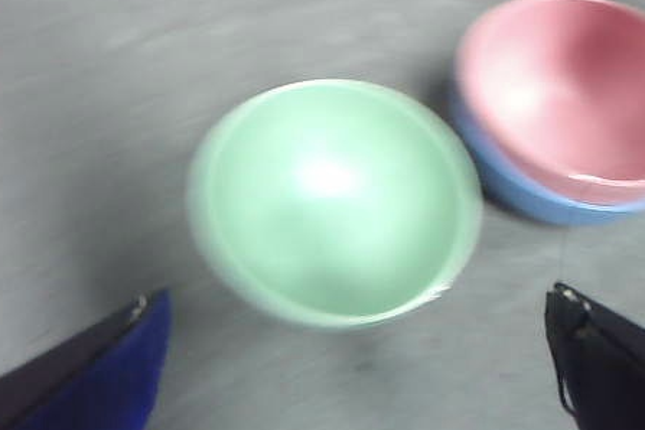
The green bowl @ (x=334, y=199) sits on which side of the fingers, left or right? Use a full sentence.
Relative to my fingers, the green bowl @ (x=334, y=199) is on my left.
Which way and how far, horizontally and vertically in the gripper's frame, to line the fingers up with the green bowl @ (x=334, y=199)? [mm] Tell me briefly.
Shift 17mm left and 92mm down.
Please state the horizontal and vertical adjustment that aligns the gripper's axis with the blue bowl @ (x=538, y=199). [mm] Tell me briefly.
The gripper should go 105mm right and 76mm down.
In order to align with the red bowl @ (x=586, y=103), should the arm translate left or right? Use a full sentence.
To center on the red bowl @ (x=586, y=103), the arm must translate right.
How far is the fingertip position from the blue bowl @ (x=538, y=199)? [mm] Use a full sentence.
The separation between the fingertips and the blue bowl @ (x=538, y=199) measures 273mm.
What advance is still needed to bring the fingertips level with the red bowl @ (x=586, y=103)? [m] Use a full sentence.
The forward distance from the fingertips along the gripper's pointing direction to the red bowl @ (x=586, y=103) is 0.344m.
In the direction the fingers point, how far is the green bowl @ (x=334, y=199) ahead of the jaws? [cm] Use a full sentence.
The forward distance from the fingertips along the gripper's pointing direction to the green bowl @ (x=334, y=199) is 27.7cm.
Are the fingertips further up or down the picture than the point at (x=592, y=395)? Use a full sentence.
The fingertips are further up in the picture.
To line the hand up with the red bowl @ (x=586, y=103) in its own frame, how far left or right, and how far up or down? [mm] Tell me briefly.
You'd move 162mm right and 44mm down.
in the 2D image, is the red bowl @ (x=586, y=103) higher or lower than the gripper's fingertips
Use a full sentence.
The red bowl @ (x=586, y=103) is higher in the 2D image.
